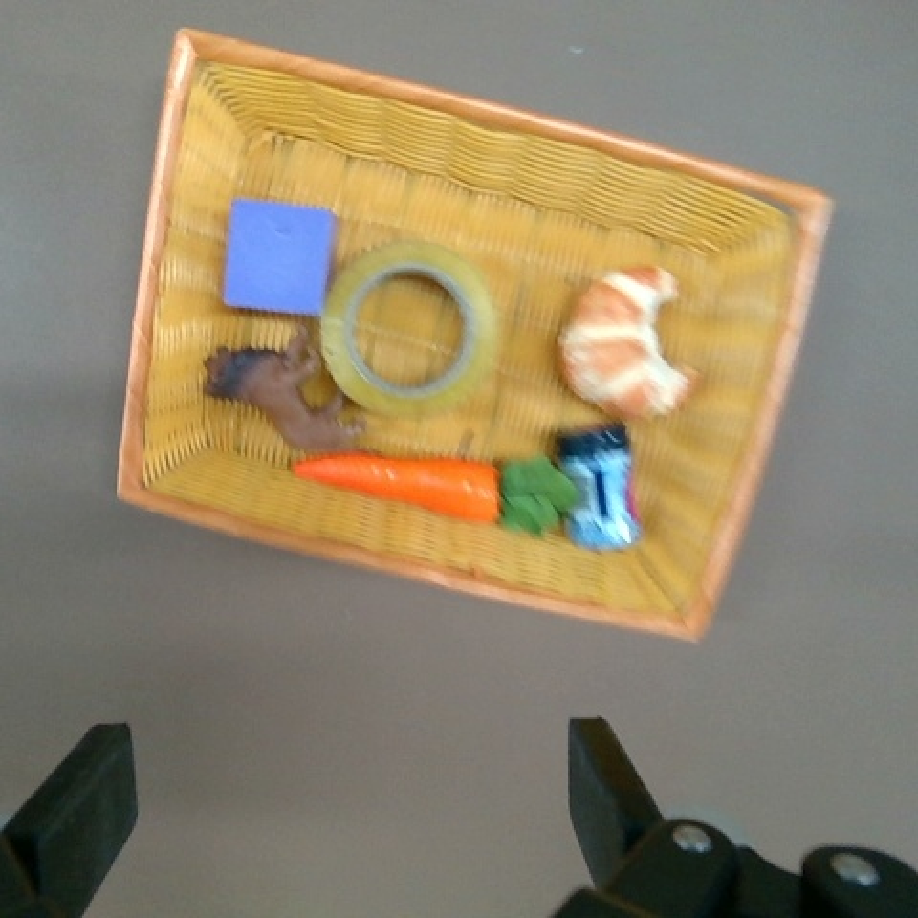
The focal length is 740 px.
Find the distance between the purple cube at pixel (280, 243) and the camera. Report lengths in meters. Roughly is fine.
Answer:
The camera is 0.43 m from the purple cube at pixel (280, 243).
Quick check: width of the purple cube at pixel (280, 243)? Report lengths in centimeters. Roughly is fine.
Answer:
Probably around 6 cm.
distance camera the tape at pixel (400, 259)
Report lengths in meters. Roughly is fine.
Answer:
Depth: 0.47 m.
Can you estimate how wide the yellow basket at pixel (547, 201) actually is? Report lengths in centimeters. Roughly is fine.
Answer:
Somewhere near 39 cm.
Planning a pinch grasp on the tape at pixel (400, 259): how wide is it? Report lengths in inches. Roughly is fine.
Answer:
4 in, roughly.
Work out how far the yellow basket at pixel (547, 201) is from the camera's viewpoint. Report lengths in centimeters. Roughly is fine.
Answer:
It's about 48 cm away.
